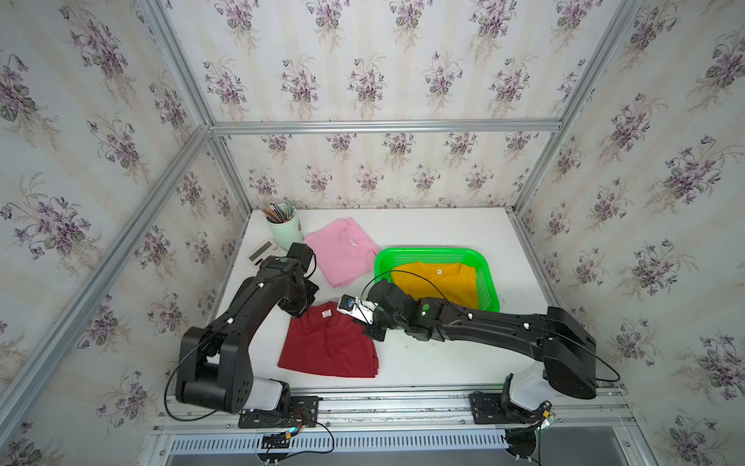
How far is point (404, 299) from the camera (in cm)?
60.8
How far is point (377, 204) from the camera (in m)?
1.26
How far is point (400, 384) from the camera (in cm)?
79.4
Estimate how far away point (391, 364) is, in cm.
83.3
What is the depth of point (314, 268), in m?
0.75
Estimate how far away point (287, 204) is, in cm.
102.5
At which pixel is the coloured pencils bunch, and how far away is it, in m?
(274, 214), 1.025 m
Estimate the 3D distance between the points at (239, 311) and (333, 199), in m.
0.81
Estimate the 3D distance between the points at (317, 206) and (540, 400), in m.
1.01
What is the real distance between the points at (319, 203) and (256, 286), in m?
0.74
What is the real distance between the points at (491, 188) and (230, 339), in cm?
111.3
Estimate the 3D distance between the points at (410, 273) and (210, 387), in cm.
43.5
